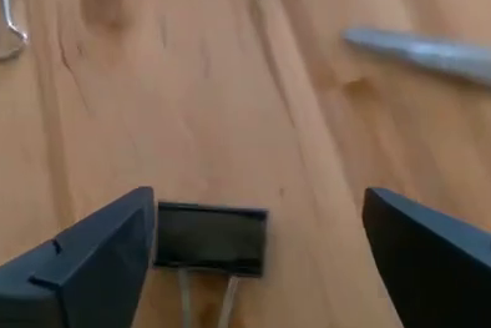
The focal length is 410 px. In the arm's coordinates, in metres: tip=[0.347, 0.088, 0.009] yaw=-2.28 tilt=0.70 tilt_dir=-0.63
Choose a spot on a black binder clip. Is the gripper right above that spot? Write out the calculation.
Black binder clip: pixel (212, 236)
Where the gripper would land: (264, 212)
Offset right in the image ~ -0.016 m
Offset up in the image ~ -0.007 m
Image right, in the arm's axes = (cos(yaw), sin(yaw)) = (cos(-2.28), sin(-2.28)) = (-0.651, -0.759)
Image up, in the arm's axes = (-sin(yaw), cos(yaw)) = (0.759, -0.651)
Move = offset right * image right + offset up * image up = -0.016 * (-0.651, -0.759) + (-0.007) * (0.759, -0.651) = (0.005, 0.017) m
Target = tip + move = (0.347, 0.088) + (0.005, 0.017) = (0.352, 0.105) m
Length of the move = sqrt(0.005**2 + 0.017**2) = 0.018 m
Lined up (within 0.02 m)? 0.018 < 0.02, so yes
